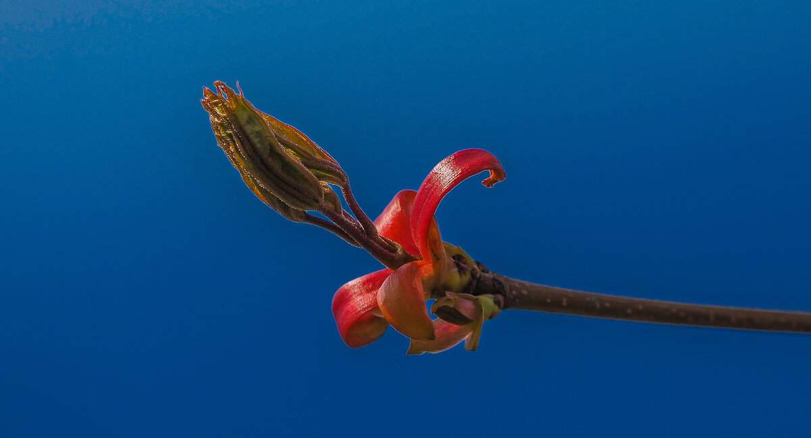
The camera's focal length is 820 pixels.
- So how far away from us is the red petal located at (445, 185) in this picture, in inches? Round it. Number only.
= 6
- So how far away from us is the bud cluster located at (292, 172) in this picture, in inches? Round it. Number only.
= 5
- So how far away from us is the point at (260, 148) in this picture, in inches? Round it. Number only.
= 5
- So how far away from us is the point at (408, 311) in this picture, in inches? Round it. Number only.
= 5
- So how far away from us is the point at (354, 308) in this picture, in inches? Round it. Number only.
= 6
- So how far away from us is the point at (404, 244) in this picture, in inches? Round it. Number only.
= 6
